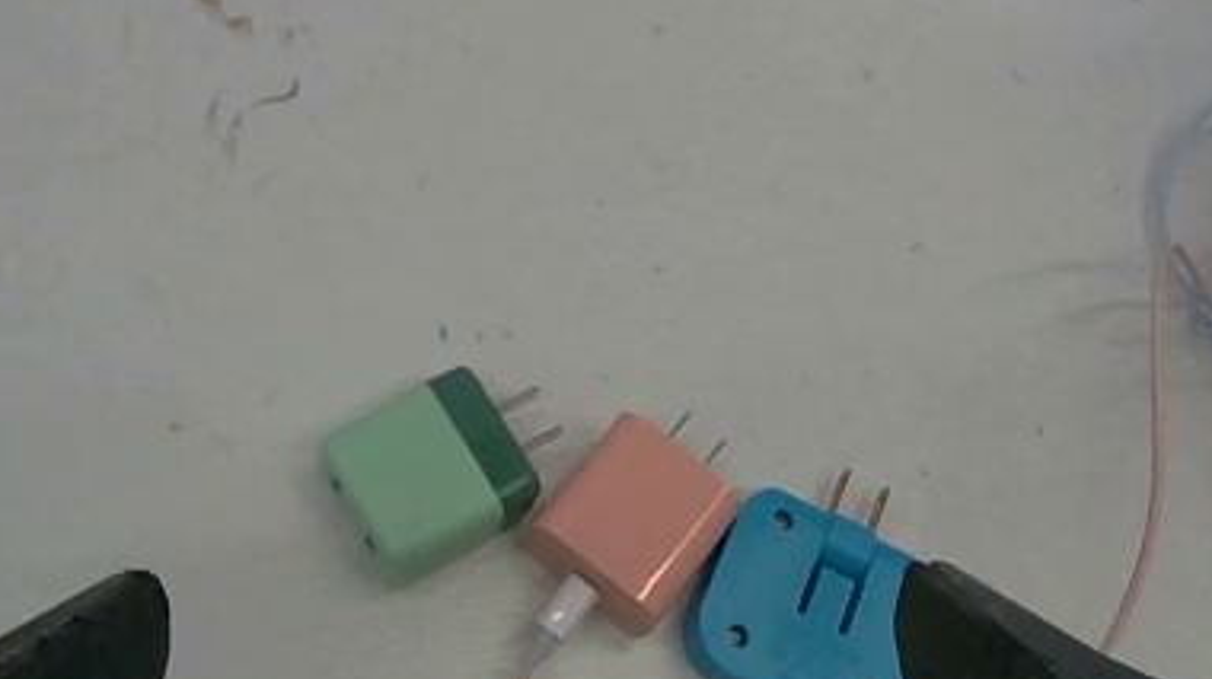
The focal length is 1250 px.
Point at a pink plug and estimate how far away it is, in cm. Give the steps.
Pixel: (636, 524)
Edges: (588, 582), (696, 456)
Size in pixels = sqrt((696 - 588)**2 + (582 - 456)**2) = 166 px
Physical size ~ 4.4 cm
Distance from the camera = focal length * physical size / size in pixels = 1250 * 4.4 / 166 = 33.1 cm
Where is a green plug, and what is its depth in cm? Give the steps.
Pixel: (425, 482)
Edges: (353, 518), (509, 431)
Size in pixels = sqrt((509 - 353)**2 + (518 - 431)**2) = 179 px
Physical size ~ 4.5 cm
Distance from the camera = focal length * physical size / size in pixels = 1250 * 4.5 / 179 = 31.4 cm
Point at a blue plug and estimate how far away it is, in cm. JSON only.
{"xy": [808, 613], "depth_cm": 33.1}
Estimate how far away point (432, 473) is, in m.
0.31
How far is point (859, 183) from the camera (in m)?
0.41
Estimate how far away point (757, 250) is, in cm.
39.1
